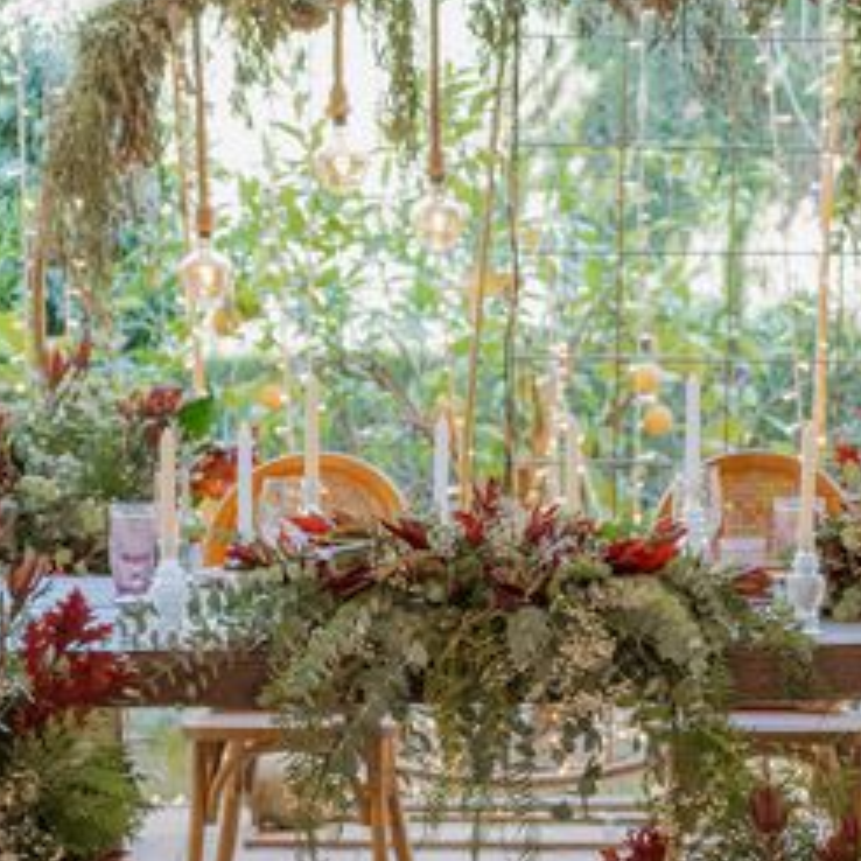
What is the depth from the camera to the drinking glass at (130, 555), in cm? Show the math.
Edges: (133, 502), (133, 596)
Real size across the line of sight ≈ 14.1 cm
Size in the image = 596 − 502 = 94 px
Focal length ≈ 3000 px
Distance = focal length × real size / size in the image = 3000 × 14.1 / 94 = 450.0 cm
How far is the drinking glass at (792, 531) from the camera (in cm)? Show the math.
Edges: (794, 494), (785, 568)
Real size across the line of sight ≈ 11.4 cm
Size in the image = √((794 − 785)² + (568 − 494)²) = 75 px
Distance = focal length × real size / size in the image = 3000 × 11.4 / 75 = 456.0 cm
